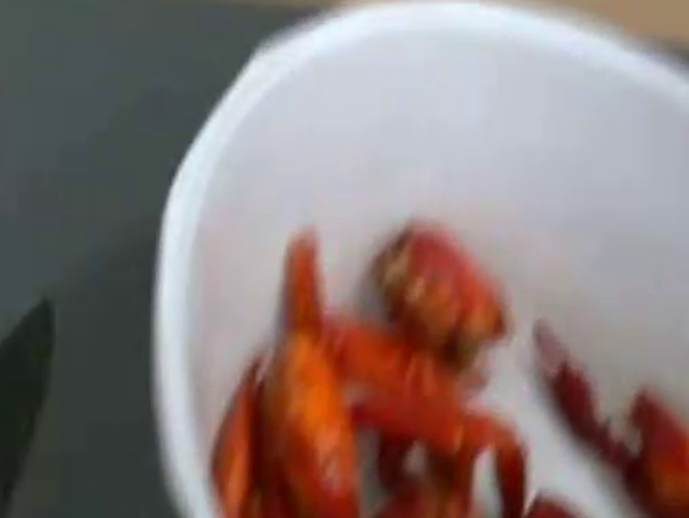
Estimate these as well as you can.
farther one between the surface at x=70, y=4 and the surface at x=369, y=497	surface at x=70, y=4
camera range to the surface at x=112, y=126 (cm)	36.7
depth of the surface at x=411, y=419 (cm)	27.6
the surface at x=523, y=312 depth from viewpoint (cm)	34.8
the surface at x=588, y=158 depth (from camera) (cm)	32.5
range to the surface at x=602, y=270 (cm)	33.5
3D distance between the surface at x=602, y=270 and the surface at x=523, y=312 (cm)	3.3
